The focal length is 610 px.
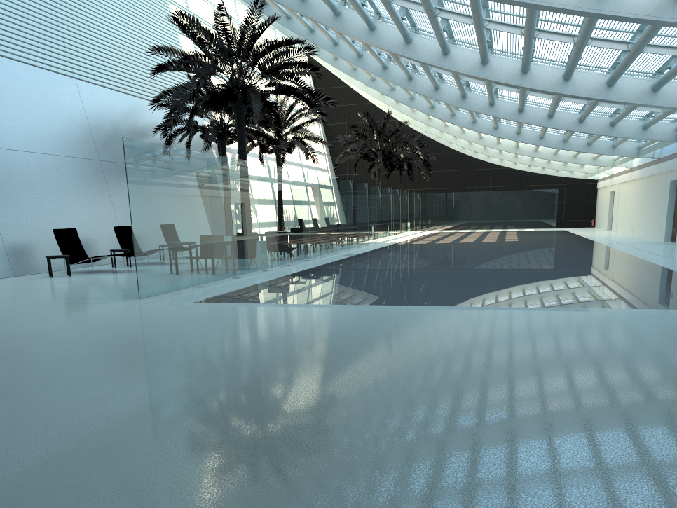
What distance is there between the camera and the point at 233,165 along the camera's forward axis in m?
14.5

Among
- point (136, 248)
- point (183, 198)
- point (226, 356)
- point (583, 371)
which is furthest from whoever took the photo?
point (183, 198)

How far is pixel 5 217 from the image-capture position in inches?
631

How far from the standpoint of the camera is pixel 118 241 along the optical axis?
18790mm

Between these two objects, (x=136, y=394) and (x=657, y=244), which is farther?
(x=657, y=244)

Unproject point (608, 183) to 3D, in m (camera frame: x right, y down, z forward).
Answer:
(16.43, -4.15, 38.43)

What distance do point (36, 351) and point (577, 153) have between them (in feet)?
93.3

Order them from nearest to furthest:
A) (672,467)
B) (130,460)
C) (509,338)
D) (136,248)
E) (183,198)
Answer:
(672,467) → (130,460) → (509,338) → (136,248) → (183,198)

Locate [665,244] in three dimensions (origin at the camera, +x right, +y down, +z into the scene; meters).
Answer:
(11.65, -0.30, 22.12)

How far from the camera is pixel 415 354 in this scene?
5864 millimetres

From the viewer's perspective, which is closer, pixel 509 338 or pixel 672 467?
pixel 672 467

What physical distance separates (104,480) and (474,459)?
202 cm

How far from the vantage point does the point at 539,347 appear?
6033 millimetres

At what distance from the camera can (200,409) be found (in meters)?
4.30

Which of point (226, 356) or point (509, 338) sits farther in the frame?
point (509, 338)

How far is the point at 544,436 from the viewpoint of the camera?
359cm

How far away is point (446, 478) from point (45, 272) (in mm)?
16156

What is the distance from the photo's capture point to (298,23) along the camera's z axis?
22.8 m

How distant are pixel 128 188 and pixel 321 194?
11019 millimetres

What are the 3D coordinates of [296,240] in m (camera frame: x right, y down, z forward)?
(-1.24, -0.37, 18.60)

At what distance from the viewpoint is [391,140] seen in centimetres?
3631

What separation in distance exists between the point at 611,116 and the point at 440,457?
804 inches

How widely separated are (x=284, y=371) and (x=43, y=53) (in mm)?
17641
